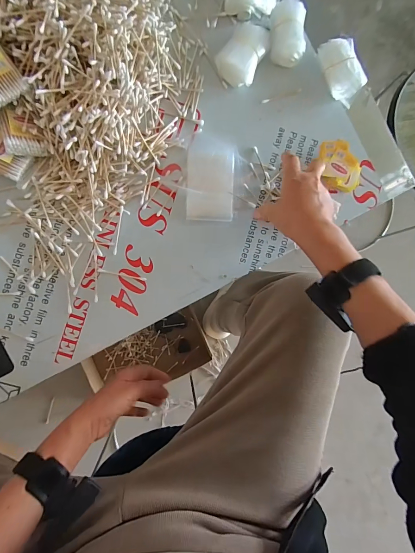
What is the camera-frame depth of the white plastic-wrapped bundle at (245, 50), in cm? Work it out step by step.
Edges: (257, 25), (228, 84)
Actual size parallel to the image plane: about 10.1 cm
Size in the image = sqrt((257 - 228)^2 + (84 - 25)^2) = 66 px
Focal length: about 310 px
Distance from the camera = focal length * actual size / size in the image = 310 * 10.1 / 66 = 47.4 cm
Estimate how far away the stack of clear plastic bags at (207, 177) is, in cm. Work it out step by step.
Edges: (210, 137), (208, 221)
Actual size parallel to the image plane: about 12.8 cm
Size in the image = sqrt((210 - 208)^2 + (221 - 137)^2) = 84 px
Distance from the camera = focal length * actual size / size in the image = 310 * 12.8 / 84 = 47.2 cm
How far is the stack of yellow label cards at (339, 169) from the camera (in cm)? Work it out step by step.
Edges: (339, 139), (339, 191)
Actual size parallel to the image plane: about 8.2 cm
Size in the image = 191 - 139 = 52 px
Distance from the camera = focal length * actual size / size in the image = 310 * 8.2 / 52 = 48.9 cm
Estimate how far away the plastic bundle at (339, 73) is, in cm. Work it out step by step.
Edges: (323, 43), (348, 108)
Actual size parallel to the image plane: about 10.9 cm
Size in the image = sqrt((348 - 323)^2 + (108 - 43)^2) = 70 px
Distance from the camera = focal length * actual size / size in the image = 310 * 10.9 / 70 = 48.3 cm
